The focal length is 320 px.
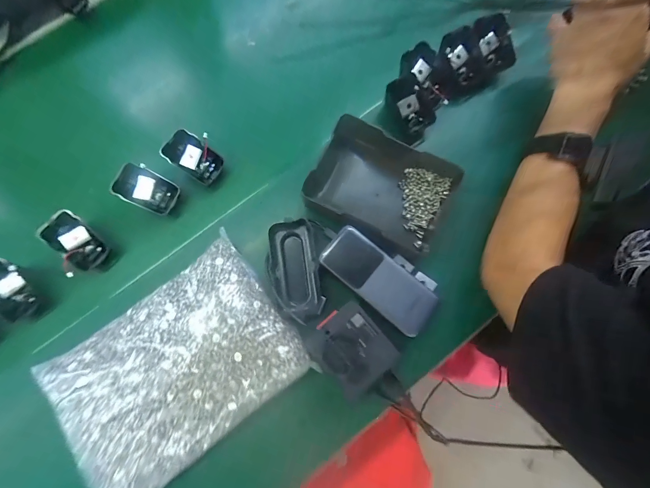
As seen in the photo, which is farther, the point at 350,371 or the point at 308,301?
the point at 308,301

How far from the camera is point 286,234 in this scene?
1.282 ft

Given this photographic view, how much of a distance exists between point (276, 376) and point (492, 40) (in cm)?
49.3

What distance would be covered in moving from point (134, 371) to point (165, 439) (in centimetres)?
7.3

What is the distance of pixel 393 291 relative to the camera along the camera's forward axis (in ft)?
1.124

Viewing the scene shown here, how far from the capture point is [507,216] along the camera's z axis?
34.4 cm

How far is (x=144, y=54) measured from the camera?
70.9 centimetres

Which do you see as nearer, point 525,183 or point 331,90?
point 525,183

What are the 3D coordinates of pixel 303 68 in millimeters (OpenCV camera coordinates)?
(-57, -455, 841)

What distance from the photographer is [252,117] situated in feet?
3.095

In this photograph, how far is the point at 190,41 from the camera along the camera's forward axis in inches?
28.40

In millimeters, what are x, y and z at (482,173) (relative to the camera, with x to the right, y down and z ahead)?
(212, -95, 435)

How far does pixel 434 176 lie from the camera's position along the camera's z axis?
40.0cm

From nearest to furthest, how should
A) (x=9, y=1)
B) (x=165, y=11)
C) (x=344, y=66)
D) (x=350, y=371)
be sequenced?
(x=350, y=371)
(x=9, y=1)
(x=165, y=11)
(x=344, y=66)

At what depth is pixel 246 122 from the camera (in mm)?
953

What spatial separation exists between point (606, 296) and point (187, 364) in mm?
367

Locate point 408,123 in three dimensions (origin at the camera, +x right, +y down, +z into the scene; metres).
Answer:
(0.108, -0.154, 0.417)

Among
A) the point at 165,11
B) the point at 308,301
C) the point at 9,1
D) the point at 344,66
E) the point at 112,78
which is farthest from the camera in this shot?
the point at 344,66

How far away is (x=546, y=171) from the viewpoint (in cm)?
33.2

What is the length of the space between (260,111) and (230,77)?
121 millimetres

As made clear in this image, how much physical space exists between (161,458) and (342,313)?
23.1cm

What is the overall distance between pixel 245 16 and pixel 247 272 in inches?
23.92

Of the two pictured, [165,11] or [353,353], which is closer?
[353,353]
